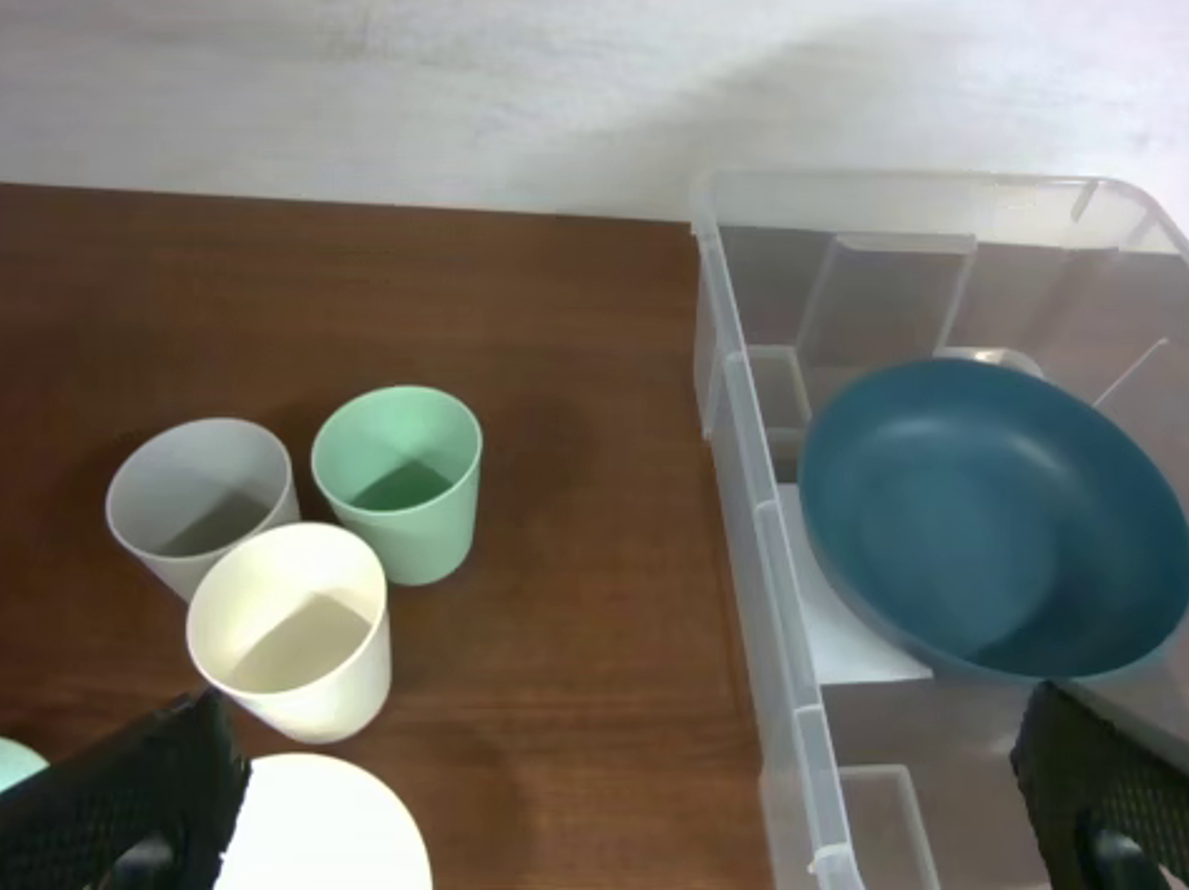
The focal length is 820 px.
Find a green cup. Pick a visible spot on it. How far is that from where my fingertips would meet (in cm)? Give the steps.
Where the fingertips would meet: at (628, 728), depth ≈ 9.5 cm
Green cup: at (398, 438), depth ≈ 41.8 cm
Forward = object depth - fingertip depth = 41.8 - 9.5 = 32.3 cm
Right of the fingertips ≈ -12.1 cm
Down from the fingertips ≈ -3.4 cm
Total distance = √(forward² + right² + down²) = √(32.3² + (-12.1)² + (-3.4)²) = 34.7 cm
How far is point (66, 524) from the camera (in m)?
0.433
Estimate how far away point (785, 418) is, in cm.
52.4
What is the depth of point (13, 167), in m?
0.606
